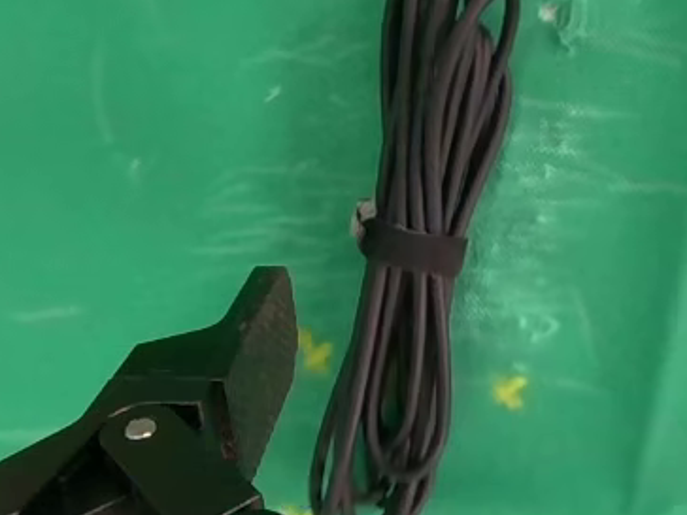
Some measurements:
- Can you tell if pixel 467,97 is closer to the camera than pixel 540,359? Write 1 for yes and 0 for no.
- 1
- Can you tell if pixel 655,61 is closer to the camera than pixel 176,451? Write 1 for yes and 0 for no.
- 0
- the depth at pixel 618,508 (mm)? Tell me briefly.
- Looks like 260 millimetres.
- Can you estimate how far pixel 176,451 is from pixel 163,2 (mm)? Tell me briefly.
- Around 182 millimetres.
- Could you estimate how far pixel 163,2 is from the camera (mm)? Tell me briefly.
- About 256 millimetres.
- What distance is pixel 335,12 from the camera at (mm)? Answer in a sentence.
- Its depth is about 245 millimetres.
- distance from pixel 655,61 to pixel 467,97 (mm)? Tell me briefly.
- About 61 millimetres, straight-line.
